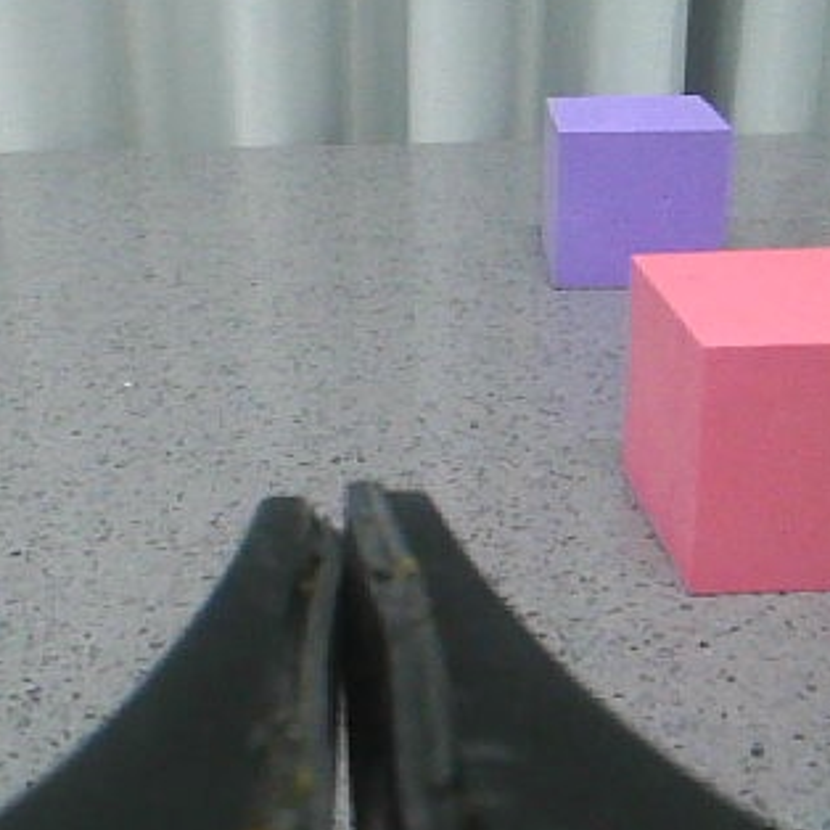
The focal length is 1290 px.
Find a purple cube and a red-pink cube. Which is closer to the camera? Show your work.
Purple cube: pixel (638, 165), depth ≈ 46.1 cm
Red-pink cube: pixel (802, 381), depth ≈ 27.3 cm
Comparison: 27.3 < 46.1
Answer: red-pink cube
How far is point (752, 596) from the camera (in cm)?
28.9
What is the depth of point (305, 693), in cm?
8.6
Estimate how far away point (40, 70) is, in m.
0.701
